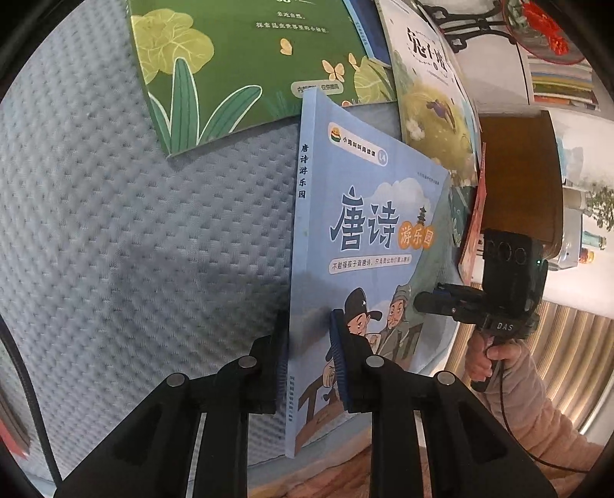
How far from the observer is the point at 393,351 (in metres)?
0.208

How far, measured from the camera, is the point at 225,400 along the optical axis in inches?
2.44

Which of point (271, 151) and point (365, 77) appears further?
point (365, 77)

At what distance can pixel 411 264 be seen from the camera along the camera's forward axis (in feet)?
0.655

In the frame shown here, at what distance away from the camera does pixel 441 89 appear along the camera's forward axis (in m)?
0.174

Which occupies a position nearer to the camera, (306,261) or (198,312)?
(198,312)

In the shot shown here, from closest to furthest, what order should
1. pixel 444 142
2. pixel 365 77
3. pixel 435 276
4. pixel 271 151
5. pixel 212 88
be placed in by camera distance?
pixel 212 88, pixel 271 151, pixel 365 77, pixel 444 142, pixel 435 276

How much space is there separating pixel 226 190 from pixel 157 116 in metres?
0.046

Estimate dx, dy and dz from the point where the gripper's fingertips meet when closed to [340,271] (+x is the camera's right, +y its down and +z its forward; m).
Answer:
(0.023, -0.025, 0.010)

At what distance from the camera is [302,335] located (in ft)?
0.420

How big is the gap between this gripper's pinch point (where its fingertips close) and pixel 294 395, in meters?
0.055

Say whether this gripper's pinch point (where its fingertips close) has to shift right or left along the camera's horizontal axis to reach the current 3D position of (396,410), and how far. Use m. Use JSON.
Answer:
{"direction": "right", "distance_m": 0.029}

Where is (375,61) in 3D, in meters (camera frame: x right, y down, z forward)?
(0.053, -0.144, 0.125)

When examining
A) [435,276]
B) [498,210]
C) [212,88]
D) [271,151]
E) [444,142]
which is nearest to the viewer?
[212,88]

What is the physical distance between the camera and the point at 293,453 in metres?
0.137

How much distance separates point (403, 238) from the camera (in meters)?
0.182

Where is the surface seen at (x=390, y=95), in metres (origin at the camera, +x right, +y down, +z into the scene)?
(0.065, -0.121, 0.139)

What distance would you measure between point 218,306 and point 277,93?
106 millimetres

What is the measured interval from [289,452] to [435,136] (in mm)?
306

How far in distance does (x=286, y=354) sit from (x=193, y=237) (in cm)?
7.3

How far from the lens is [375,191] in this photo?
147mm

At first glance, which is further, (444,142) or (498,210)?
(498,210)

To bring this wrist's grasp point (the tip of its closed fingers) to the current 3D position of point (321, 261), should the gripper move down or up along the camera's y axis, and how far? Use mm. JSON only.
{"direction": "up", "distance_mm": 32}

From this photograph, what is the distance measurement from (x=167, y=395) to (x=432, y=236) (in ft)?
0.822

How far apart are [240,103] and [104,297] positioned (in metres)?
0.102

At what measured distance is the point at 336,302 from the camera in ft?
0.468

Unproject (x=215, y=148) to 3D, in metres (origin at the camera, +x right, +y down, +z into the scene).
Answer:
(-0.037, -0.045, 0.088)
